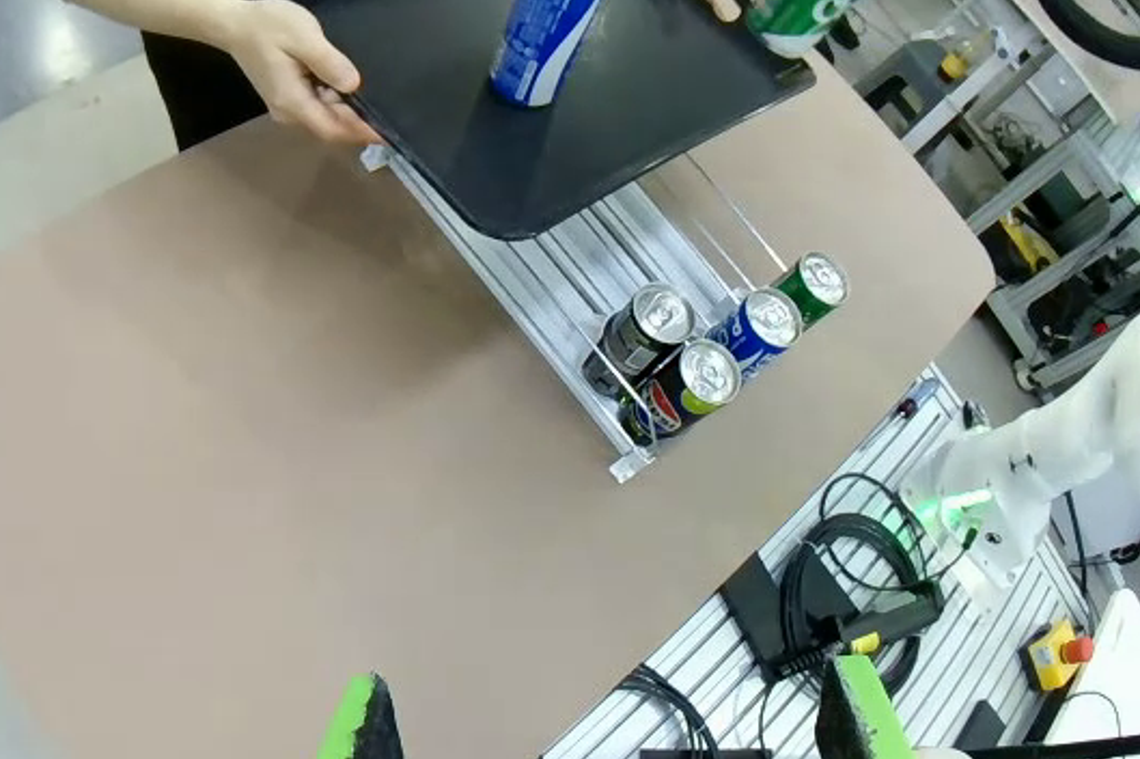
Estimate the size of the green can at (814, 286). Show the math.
Real span ≈ 4.8 cm
Edge pixels: (797, 263), (832, 310)
Span in the image = √((832 - 797)² + (310 - 263)²) = 59 px
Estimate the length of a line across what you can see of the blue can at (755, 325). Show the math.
Real span ≈ 4.8 cm
Edge pixels: (739, 306), (779, 354)
Span in the image = √((779 - 739)² + (354 - 306)²) = 62 px
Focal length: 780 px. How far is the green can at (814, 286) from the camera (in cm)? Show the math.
Distance = focal length × real span / span in the image = 780 × 4.8 / 59 = 63.5 cm
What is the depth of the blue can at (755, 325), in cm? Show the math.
Distance = focal length × real span / span in the image = 780 × 4.8 / 62 = 60.4 cm
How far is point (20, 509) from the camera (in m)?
0.488
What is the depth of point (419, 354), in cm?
63.0
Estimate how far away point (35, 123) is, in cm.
145.7
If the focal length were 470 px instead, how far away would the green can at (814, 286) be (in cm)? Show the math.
Distance = focal length × real span / span in the image = 470 × 4.8 / 59 = 38.2 cm
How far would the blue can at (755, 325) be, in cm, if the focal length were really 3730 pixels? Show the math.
Distance = focal length × real span / span in the image = 3730 × 4.8 / 62 = 288.8 cm
